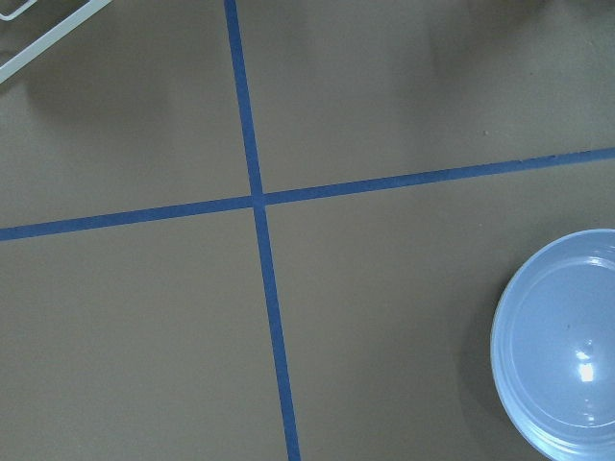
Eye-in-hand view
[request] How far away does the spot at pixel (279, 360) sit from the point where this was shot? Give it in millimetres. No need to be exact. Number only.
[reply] 369
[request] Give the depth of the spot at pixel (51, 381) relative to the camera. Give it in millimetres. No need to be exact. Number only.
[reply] 354
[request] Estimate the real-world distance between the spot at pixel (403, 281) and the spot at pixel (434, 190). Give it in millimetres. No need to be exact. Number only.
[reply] 84
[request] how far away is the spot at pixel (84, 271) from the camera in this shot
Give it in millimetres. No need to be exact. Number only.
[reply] 360
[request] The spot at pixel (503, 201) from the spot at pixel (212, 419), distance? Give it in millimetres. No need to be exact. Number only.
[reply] 308
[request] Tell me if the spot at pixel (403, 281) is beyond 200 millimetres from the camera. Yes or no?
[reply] yes
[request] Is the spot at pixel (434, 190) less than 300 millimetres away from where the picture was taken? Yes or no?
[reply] no
